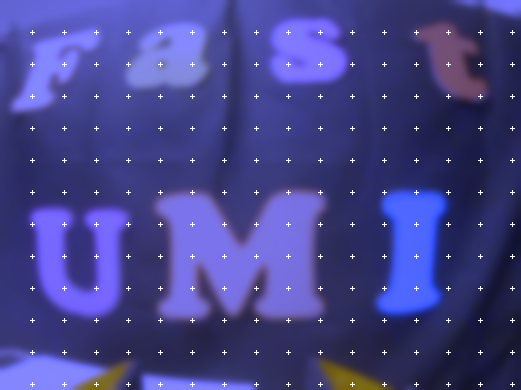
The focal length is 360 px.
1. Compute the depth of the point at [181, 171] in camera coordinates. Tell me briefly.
I'd say 75.0 centimeters.
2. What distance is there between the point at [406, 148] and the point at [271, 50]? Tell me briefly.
42.6 centimeters
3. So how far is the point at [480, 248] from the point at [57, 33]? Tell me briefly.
Around 131.1 centimeters.
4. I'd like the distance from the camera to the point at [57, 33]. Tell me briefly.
About 79.1 centimeters from the camera.
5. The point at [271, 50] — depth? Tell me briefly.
The depth is 82.1 centimeters.
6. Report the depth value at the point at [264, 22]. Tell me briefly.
Roughly 82.3 centimeters.
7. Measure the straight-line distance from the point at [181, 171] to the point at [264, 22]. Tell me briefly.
I get 50.1 centimeters.
